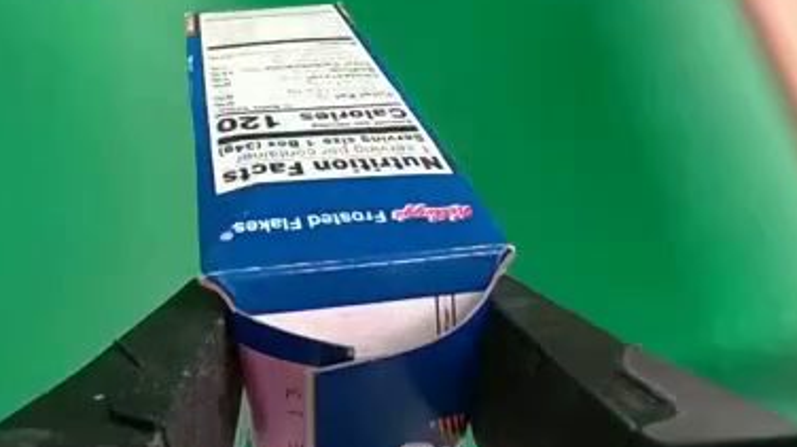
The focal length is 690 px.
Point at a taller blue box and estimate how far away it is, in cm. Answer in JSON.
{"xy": [357, 253], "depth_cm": 8.2}
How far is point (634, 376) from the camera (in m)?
0.068
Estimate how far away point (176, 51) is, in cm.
38.7
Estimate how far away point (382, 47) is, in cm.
38.8
